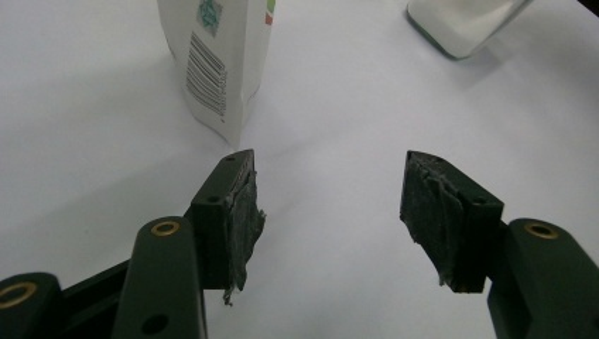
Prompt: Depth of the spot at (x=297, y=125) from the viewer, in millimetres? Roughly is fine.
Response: That's 179 millimetres.

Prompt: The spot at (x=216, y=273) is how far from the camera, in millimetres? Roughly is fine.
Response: It's 75 millimetres away.

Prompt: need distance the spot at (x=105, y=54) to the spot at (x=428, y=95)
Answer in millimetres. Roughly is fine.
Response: It comes to 211 millimetres.

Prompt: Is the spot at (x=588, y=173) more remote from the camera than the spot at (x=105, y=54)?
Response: Yes

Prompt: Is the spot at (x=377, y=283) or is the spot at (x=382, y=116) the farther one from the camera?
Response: Probably the spot at (x=382, y=116).

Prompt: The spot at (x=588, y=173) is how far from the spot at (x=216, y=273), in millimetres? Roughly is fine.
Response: That's roughly 308 millimetres.

